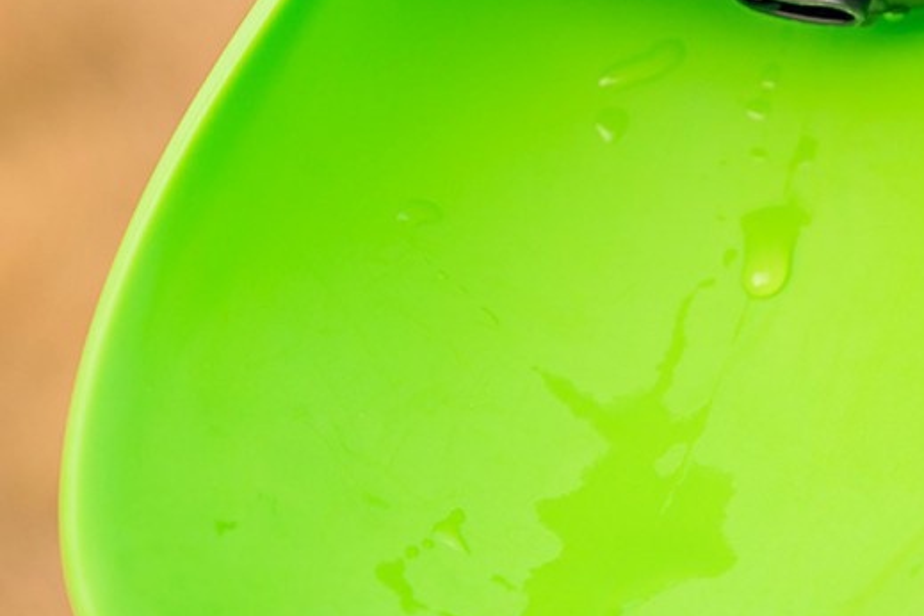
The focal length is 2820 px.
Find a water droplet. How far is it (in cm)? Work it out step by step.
Pixel: (770, 248)
Opposite edges: (757, 296), (780, 205)
Span in the image = √((780 - 757)² + (296 - 205)²) = 94 px
Real span ≈ 1.1 cm
Depth = focal length · real span / span in the image = 2820 · 1.1 / 94 = 33.0 cm
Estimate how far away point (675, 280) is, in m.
0.329
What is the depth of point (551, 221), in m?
0.329
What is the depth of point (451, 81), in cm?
32.8
